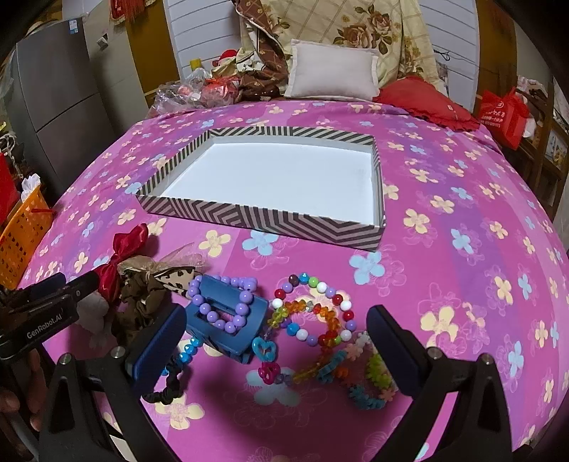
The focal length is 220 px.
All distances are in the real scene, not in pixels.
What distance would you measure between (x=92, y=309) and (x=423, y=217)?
0.41 meters

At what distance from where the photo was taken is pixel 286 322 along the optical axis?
0.17 m

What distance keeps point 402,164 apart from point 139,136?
2.644ft

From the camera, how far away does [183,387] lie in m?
0.14

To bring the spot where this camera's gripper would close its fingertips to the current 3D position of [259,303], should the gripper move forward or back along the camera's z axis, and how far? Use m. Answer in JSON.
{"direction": "forward", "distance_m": 0.027}

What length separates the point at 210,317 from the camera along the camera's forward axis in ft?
0.51

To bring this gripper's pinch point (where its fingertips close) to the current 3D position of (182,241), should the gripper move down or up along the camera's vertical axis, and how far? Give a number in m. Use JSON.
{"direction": "up", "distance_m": 0.039}

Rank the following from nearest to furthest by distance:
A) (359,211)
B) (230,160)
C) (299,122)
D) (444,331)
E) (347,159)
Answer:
(444,331) → (359,211) → (347,159) → (230,160) → (299,122)

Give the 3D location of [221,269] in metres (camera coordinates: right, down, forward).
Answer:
(-0.055, 0.027, 0.217)

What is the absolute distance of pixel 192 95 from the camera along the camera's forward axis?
78.8 centimetres

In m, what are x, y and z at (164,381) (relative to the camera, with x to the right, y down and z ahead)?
(-0.096, 0.121, 0.145)

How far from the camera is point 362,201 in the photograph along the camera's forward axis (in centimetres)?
25.8

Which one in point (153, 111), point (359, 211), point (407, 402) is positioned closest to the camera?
point (407, 402)

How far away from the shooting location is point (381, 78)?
691 mm

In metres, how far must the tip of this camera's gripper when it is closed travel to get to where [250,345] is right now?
0.04

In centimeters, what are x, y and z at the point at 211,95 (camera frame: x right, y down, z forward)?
(-27.7, -65.1, 76.8)

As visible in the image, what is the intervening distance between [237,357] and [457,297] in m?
0.22

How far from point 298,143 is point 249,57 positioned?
824mm

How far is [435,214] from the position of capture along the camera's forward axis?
232mm

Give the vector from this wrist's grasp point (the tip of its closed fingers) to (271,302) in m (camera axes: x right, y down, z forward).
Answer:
(-0.004, 0.016, 0.059)

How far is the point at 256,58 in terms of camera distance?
2.436 feet

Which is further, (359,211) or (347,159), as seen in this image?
(347,159)

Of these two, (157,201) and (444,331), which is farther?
(157,201)

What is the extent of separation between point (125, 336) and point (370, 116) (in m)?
0.67

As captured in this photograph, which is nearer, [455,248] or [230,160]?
[455,248]

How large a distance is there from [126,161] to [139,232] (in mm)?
421

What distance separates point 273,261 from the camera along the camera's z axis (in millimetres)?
217
